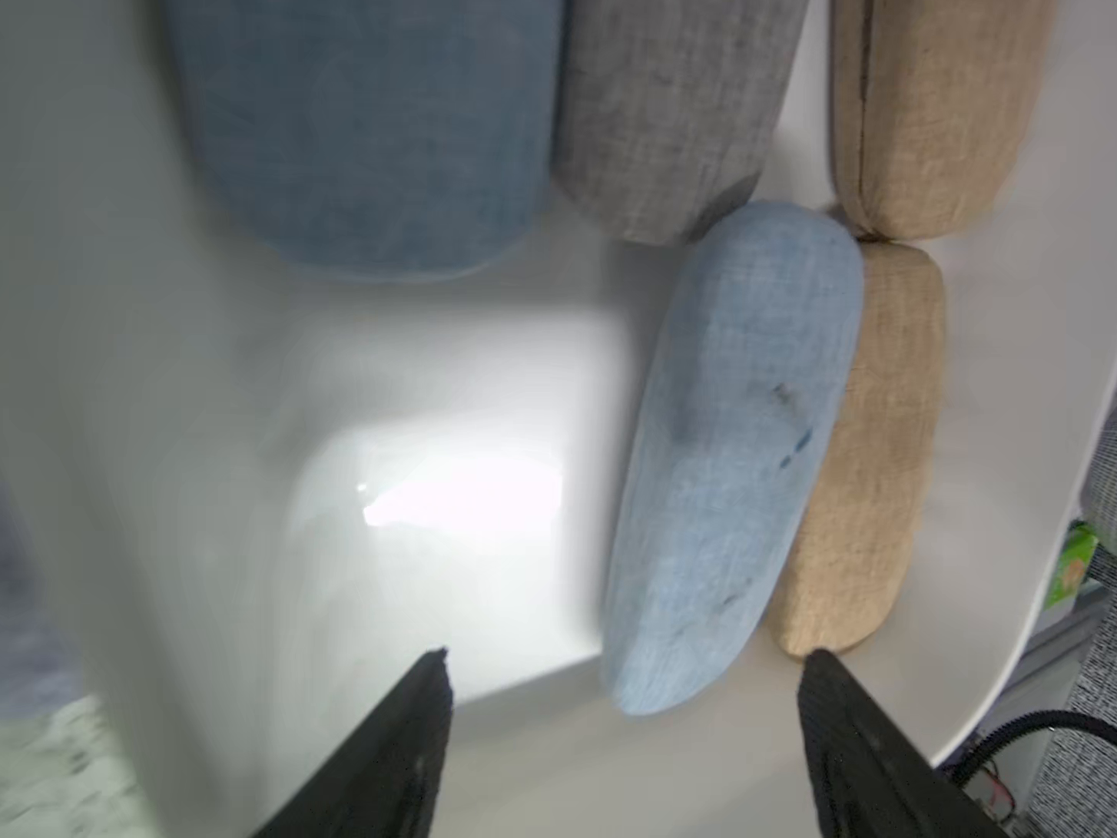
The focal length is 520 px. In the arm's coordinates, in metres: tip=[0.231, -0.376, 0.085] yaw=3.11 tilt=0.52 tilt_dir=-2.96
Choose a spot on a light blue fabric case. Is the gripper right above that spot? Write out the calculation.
Light blue fabric case: at (755, 349)
Spot straight below the gripper: (504, 501)
Gap right in the picture ≈ 0.053 m
Gap up in the picture ≈ 0.045 m
Picture right, in the arm's axes = (cos(yaw), sin(yaw)) = (cos(3.11), sin(3.11)) = (-1.000, 0.032)
Picture up, in the arm's axes = (-sin(yaw), cos(yaw)) = (-0.032, -1.000)
Move = gap right × picture right + gap up × picture up = 0.053 × (-1.000, 0.032) + 0.045 × (-0.032, -1.000) = (-0.054, -0.043) m
New position = tip + move = (0.231, -0.376) + (-0.054, -0.043) = (0.177, -0.419) m
Distance to move = √((-0.054)² + (-0.043)²) = 0.069 m
Lined up (within 0.02 m)? 0.069 ≥ 0.02, so no
